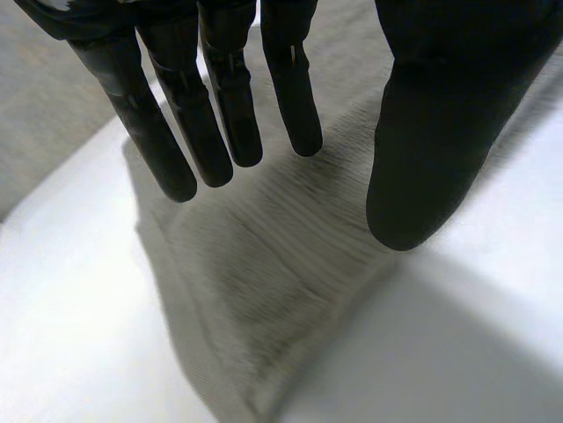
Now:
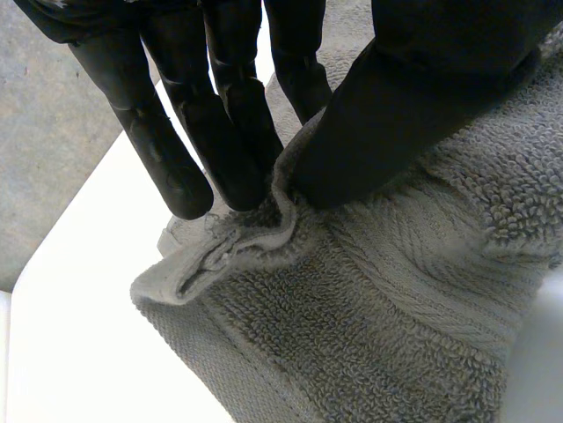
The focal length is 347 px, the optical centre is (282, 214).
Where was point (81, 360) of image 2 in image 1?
[46, 273]
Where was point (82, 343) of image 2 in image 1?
[50, 260]
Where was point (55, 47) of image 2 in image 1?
hidden
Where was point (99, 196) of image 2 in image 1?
[98, 150]
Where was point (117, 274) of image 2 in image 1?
[94, 210]
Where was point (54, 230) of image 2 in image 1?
[53, 175]
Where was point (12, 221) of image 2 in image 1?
[18, 159]
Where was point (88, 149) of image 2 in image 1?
[99, 109]
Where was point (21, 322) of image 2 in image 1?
[4, 245]
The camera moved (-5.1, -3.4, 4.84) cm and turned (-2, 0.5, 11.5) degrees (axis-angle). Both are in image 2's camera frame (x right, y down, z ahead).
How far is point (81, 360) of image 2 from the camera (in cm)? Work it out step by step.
Same point in image 1: (46, 273)
Lens distortion: small
Corrected for the turn = (46, 273) rotated by (2, -0.5, -11.5) degrees = (59, 307)
Shift in y = 307 - 360 = -53 px
Pixels from centre = 307 - 214 = 93 px
Depth = (focal length * move down - pixels from centre * move ahead) / shift = (347 * (-3.4) - 93 * 4.84) / (-53) = (-1179.8 - 450.12) / (-53) = -1629.92 / (-53) = 30.8 cm
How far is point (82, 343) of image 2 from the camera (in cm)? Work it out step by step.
Same point in image 1: (50, 260)
Lens distortion: small
Corrected for the turn = (50, 260) rotated by (2, -0.5, -11.5) degrees = (60, 294)
Shift in y = 294 - 343 = -49 px
Pixels from centre = 294 - 214 = 80 px
Depth = (focal length * move down - pixels from centre * move ahead) / shift = (347 * (-3.4) - 80 * 4.84) / (-49) = (-1179.8 - 387.2) / (-49) = -1567 / (-49) = 32.0 cm
